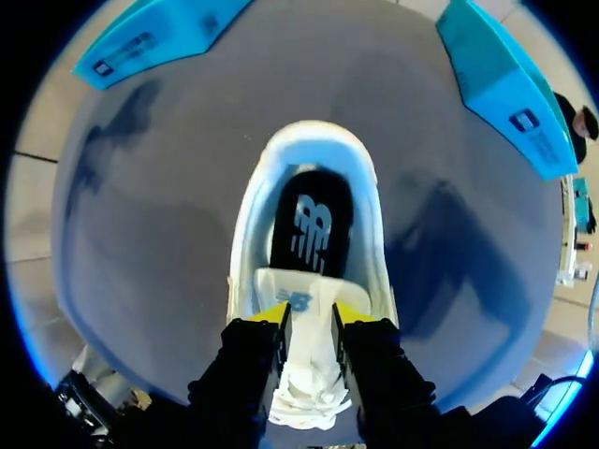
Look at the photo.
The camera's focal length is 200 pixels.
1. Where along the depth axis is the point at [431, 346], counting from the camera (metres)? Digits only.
0.203
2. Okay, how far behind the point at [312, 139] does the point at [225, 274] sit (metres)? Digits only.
0.113
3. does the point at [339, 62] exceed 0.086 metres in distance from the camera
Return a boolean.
True
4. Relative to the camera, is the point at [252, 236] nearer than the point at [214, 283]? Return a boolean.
True
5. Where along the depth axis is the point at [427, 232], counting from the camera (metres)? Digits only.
0.196
